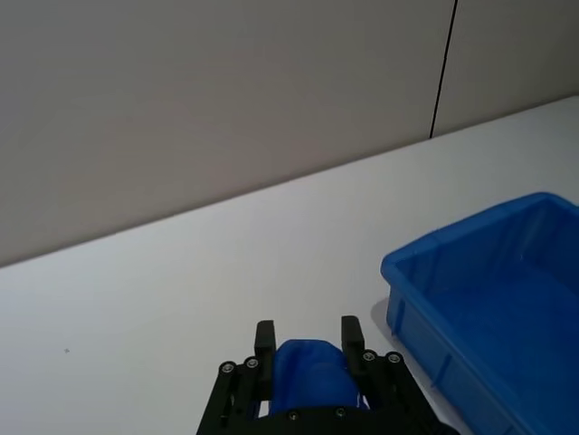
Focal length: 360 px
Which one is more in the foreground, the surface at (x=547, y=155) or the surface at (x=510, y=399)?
The surface at (x=510, y=399)

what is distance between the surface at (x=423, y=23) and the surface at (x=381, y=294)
~13.1 inches

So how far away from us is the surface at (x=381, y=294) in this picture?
~12.7 inches

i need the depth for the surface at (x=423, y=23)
~17.0 inches

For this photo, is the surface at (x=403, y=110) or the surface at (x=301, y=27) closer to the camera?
The surface at (x=301, y=27)

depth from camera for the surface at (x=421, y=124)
~20.7 inches

